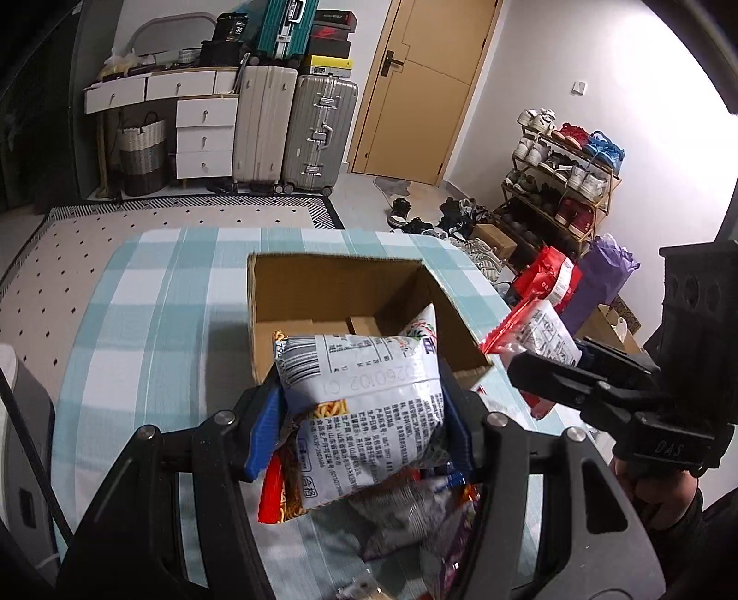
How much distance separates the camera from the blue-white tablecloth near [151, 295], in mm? 307
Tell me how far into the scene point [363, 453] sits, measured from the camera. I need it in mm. 81
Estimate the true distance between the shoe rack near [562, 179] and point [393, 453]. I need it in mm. 1636
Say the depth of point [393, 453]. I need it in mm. 82
